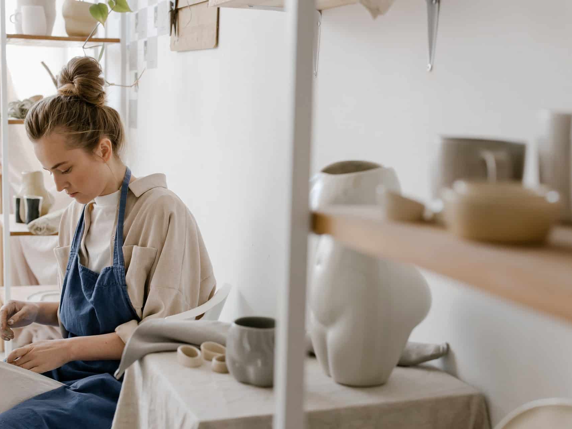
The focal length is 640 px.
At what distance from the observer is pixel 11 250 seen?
324 cm

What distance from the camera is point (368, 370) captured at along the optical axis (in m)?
0.95

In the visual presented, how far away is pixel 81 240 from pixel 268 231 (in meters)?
0.52

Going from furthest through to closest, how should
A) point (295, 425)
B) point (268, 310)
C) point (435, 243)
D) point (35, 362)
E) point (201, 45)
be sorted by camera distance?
point (201, 45) → point (268, 310) → point (35, 362) → point (295, 425) → point (435, 243)

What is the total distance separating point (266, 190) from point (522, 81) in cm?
89

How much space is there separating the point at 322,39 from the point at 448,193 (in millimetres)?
982

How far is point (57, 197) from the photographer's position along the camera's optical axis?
318cm

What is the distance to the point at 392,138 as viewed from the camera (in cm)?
119

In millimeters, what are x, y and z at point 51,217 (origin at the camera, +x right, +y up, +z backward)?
(-965, -13, -2622)

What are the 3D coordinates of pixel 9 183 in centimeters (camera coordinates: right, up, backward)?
(-139, 15, -320)

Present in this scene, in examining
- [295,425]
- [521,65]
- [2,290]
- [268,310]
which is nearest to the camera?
[295,425]

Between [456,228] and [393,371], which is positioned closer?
[456,228]

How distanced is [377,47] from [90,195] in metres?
0.88

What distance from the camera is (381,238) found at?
1.76 feet

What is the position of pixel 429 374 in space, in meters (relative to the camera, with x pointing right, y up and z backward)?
(0.24, -0.27, -1.06)

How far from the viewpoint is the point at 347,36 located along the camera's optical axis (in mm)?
1325

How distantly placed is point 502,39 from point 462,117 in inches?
5.3

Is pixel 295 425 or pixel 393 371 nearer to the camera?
pixel 295 425

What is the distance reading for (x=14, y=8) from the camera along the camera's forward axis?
145 inches

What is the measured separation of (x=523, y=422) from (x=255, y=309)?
113cm

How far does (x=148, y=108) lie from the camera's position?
2.66 m

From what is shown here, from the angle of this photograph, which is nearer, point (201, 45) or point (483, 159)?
point (483, 159)

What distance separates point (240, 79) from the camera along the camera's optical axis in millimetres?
1847
